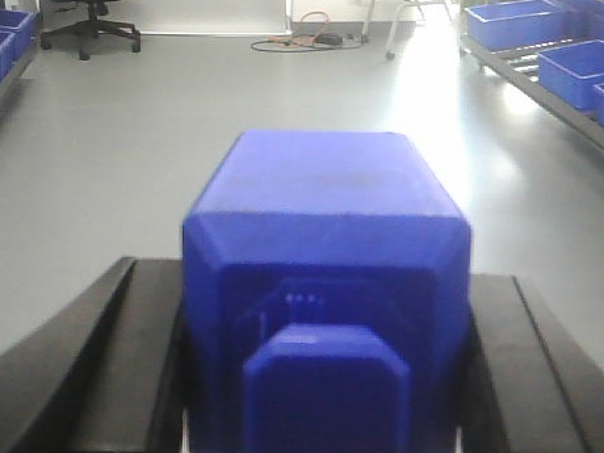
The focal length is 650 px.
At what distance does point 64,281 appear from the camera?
6.240 feet

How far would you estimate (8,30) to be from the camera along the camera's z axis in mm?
2804

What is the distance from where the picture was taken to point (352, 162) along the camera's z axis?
4.35 inches

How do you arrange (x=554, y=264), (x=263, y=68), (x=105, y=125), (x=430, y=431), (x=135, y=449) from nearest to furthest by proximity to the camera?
(x=135, y=449) < (x=430, y=431) < (x=554, y=264) < (x=105, y=125) < (x=263, y=68)

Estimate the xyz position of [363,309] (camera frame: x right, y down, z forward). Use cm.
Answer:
(0.8, 1.1, 8.5)

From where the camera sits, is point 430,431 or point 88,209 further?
point 88,209

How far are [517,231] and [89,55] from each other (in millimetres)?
2766

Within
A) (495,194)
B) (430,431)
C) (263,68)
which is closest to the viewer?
(430,431)

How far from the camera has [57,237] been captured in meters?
2.107

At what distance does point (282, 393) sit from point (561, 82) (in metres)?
2.830

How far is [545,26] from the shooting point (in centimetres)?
329.2

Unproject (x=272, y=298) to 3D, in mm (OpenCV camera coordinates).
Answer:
(-4, 9, 85)

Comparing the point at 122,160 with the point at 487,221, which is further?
the point at 122,160

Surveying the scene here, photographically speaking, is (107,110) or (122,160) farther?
(107,110)

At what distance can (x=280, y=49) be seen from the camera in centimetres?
403.8

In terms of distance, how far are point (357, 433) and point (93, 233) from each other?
215.2cm

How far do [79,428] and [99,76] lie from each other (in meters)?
3.662

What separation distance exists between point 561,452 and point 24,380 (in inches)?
2.35

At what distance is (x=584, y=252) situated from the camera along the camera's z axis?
209.6 cm

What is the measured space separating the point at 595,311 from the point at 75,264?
1508 mm

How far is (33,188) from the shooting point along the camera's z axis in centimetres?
237.9

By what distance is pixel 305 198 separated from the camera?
9.6cm

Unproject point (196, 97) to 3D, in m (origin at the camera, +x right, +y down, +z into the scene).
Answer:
(-0.535, -0.652, 3.242)
